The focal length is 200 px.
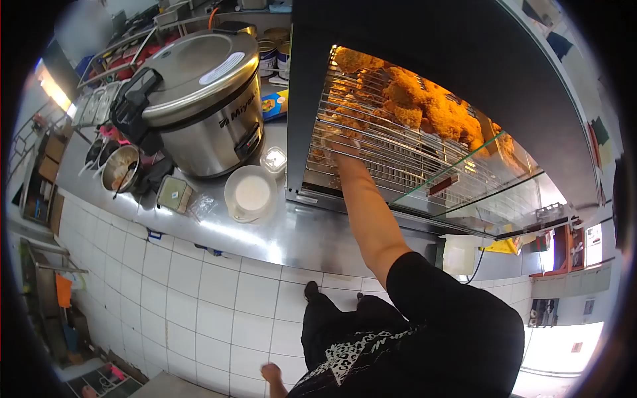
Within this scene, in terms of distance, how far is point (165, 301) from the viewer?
1143 mm

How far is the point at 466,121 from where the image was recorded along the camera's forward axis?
0.335m

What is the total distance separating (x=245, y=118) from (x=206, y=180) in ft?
0.862

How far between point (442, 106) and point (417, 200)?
1.814 ft

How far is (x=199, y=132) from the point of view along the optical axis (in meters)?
0.481

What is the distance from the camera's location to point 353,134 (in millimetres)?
405

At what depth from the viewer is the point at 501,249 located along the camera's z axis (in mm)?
707

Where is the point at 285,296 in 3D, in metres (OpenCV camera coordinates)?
(-0.237, 0.662, 1.335)

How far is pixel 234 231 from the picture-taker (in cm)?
59.2

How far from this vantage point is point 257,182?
593 mm

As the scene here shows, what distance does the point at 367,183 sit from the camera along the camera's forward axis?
0.398 metres

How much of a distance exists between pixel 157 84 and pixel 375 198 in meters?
0.532

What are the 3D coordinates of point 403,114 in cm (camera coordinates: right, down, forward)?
(15.6, -16.3, 32.3)

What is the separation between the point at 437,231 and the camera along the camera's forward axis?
0.637m

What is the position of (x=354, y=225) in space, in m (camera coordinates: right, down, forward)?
(0.071, 0.043, 0.394)

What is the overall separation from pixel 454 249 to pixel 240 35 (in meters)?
0.983
